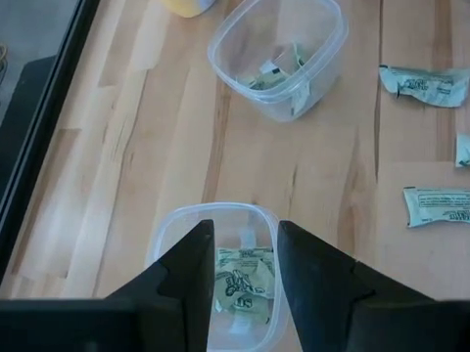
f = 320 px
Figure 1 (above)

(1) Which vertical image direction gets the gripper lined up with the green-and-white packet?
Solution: up
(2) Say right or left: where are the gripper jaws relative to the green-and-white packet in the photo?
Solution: left
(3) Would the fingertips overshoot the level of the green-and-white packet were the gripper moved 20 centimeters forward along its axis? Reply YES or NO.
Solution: YES.
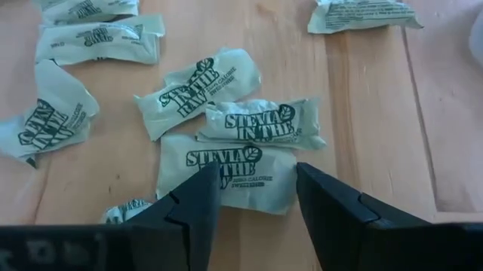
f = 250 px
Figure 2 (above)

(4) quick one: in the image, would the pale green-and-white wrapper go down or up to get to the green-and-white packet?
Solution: down
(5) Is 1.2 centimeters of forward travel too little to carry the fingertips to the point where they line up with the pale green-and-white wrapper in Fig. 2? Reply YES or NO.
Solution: YES.
